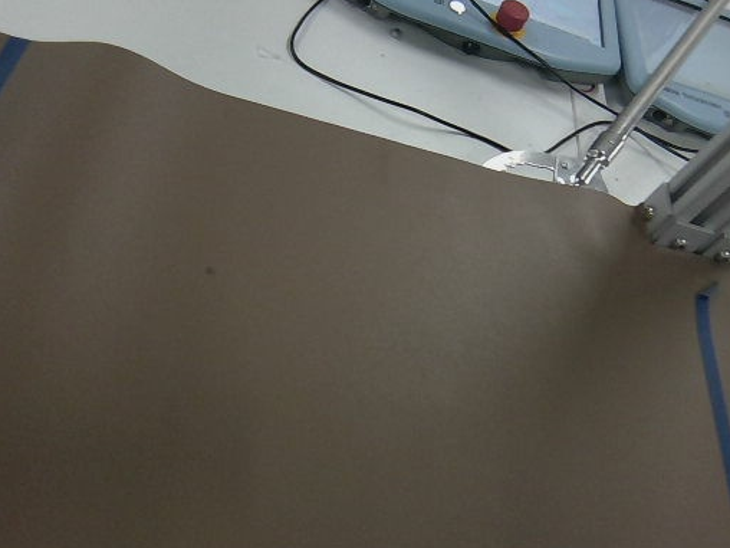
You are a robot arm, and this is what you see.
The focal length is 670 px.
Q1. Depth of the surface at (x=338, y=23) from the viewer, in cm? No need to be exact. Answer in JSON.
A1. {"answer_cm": 60}

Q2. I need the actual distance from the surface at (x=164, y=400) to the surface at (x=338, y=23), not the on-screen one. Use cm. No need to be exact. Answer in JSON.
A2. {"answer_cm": 44}

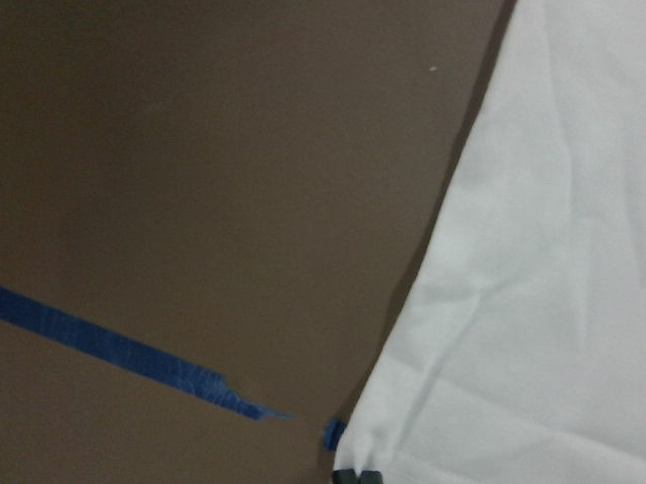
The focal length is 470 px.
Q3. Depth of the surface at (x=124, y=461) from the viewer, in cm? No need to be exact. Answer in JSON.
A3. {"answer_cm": 15}

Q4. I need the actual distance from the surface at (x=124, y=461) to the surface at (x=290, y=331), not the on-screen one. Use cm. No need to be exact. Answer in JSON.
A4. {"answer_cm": 7}

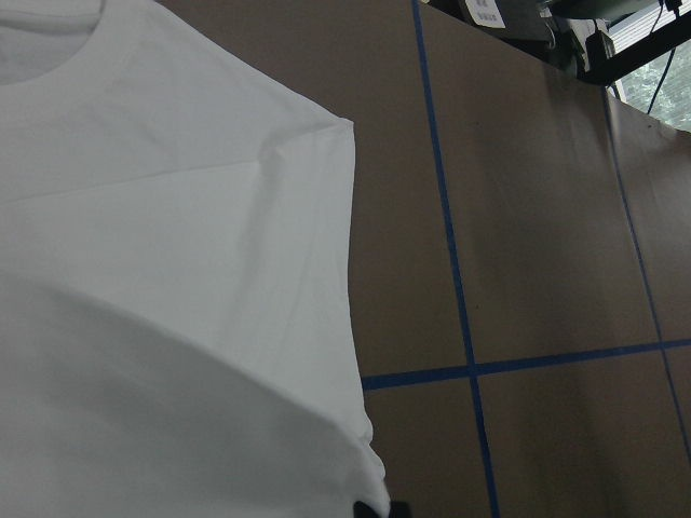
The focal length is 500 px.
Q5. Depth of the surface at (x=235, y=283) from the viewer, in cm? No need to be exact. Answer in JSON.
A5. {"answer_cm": 33}

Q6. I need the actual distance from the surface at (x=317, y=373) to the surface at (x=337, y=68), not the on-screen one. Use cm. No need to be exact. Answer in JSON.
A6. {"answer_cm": 27}

